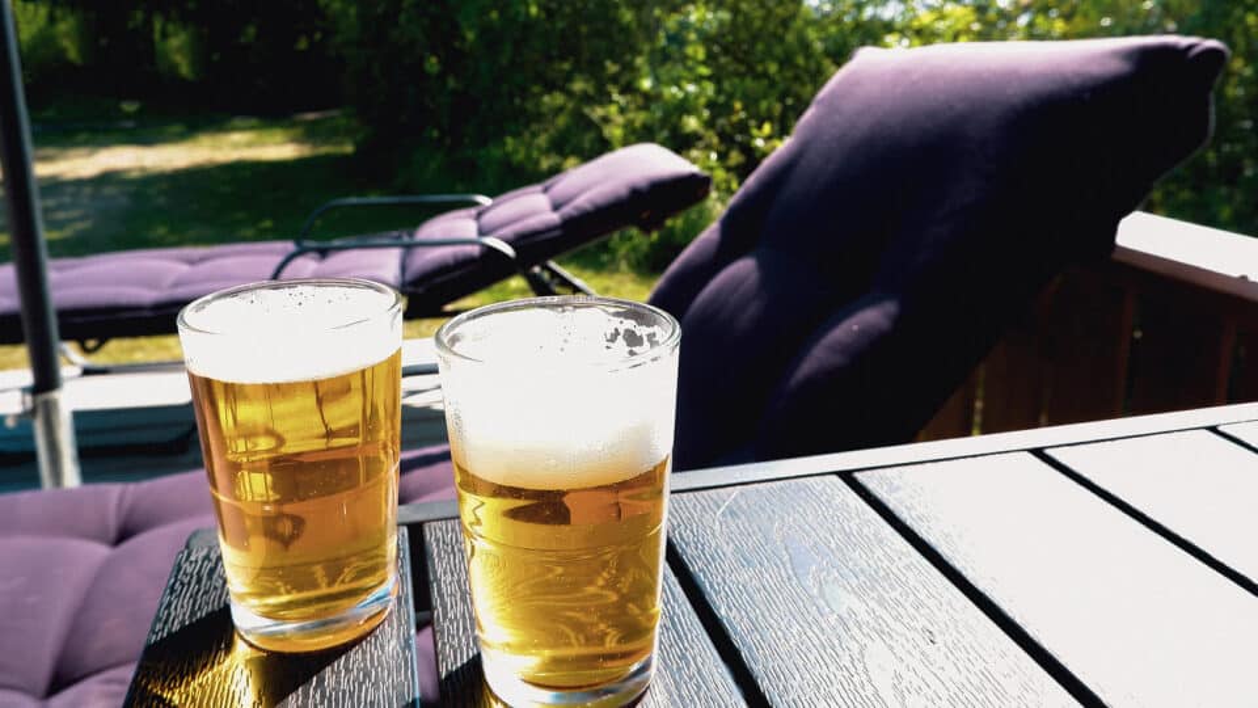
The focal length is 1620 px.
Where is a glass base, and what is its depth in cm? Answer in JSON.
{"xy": [316, 628], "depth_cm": 60.0}
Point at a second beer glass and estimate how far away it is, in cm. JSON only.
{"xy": [300, 452], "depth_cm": 57.5}
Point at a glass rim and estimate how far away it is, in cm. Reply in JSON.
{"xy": [561, 300], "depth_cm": 59.6}
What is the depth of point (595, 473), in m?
0.54
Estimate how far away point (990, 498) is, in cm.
74.9
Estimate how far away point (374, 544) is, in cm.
60.5
